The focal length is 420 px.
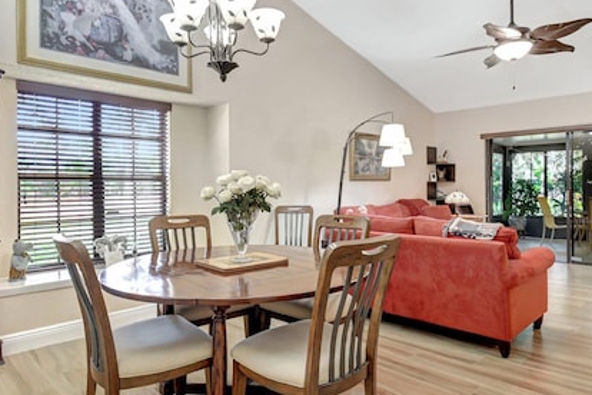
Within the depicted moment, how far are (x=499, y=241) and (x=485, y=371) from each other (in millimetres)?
891

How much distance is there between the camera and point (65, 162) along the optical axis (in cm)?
371

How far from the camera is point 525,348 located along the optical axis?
3144mm

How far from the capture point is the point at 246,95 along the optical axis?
4.52m

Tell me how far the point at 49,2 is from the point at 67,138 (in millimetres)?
1093

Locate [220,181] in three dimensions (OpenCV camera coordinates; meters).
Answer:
(-0.42, -0.10, 2.37)

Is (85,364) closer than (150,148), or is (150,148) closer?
(85,364)

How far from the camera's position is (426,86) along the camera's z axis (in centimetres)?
664

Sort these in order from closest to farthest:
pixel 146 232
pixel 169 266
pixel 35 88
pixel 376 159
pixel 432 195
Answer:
pixel 169 266
pixel 35 88
pixel 146 232
pixel 376 159
pixel 432 195

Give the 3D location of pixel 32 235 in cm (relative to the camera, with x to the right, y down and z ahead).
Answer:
(-217, 31, 354)

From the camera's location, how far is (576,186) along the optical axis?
638 cm

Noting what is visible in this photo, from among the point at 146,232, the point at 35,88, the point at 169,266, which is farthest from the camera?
the point at 146,232

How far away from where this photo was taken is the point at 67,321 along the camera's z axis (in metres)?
3.44

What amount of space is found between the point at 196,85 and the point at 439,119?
4.98m

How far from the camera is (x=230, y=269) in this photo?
2190 mm

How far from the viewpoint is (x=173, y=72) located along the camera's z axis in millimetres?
3975

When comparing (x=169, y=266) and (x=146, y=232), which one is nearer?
(x=169, y=266)

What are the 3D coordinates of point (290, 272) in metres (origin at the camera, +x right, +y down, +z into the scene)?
(-0.02, 0.38, 2.20)

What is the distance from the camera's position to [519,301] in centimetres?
305

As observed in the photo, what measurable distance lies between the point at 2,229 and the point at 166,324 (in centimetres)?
201

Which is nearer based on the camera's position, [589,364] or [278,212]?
[589,364]

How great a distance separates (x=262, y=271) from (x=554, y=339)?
2.52 metres

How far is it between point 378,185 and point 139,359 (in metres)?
5.02
